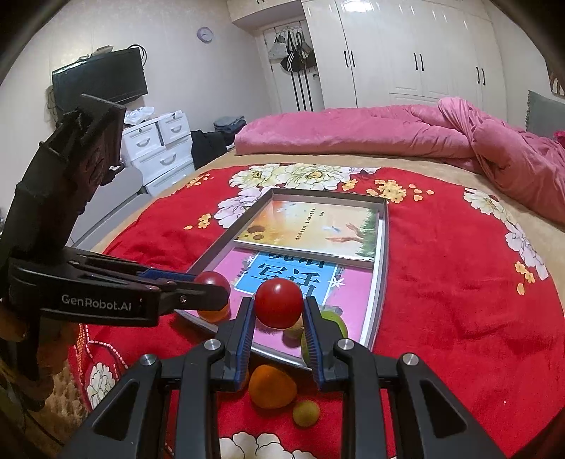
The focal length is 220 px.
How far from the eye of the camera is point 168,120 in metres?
1.206

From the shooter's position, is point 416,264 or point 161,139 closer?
point 416,264

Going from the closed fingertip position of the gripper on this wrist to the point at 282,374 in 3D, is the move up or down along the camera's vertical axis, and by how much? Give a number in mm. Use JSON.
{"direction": "down", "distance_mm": 67}

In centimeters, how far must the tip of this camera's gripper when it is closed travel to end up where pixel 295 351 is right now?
8.8

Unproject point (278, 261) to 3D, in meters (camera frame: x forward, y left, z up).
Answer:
(0.294, 0.002, -0.019)

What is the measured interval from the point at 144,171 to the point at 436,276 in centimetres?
154.2

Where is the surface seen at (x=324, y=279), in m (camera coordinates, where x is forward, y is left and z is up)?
(0.257, -0.053, -0.039)

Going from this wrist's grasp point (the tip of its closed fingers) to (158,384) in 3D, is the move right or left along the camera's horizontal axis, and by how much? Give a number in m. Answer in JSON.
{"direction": "left", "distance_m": 0.044}

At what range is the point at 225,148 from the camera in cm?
164.2

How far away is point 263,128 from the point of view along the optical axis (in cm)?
79.3

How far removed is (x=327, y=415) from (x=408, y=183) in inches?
17.25

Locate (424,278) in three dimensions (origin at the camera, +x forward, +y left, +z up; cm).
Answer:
(21.7, -17.3, -3.7)

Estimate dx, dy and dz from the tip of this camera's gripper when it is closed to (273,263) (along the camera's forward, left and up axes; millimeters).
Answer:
(164, 10, 14)

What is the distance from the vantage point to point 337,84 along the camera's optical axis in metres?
1.946

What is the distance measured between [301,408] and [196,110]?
242.6cm

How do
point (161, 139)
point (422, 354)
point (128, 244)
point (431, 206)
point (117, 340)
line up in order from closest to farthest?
point (422, 354)
point (117, 340)
point (431, 206)
point (128, 244)
point (161, 139)

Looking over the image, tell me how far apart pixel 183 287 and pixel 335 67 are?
276.5cm

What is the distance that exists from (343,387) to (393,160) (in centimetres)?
67.5

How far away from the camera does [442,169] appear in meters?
0.479

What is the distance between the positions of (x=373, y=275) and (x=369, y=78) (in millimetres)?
2601

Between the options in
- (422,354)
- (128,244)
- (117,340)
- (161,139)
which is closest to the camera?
(422,354)

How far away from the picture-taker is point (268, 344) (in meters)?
0.200

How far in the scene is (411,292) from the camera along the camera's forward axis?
0.209 meters

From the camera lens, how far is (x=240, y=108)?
7.764ft

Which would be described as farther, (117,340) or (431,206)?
(431,206)

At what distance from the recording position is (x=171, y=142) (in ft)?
4.225

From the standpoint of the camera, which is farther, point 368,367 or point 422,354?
point 422,354
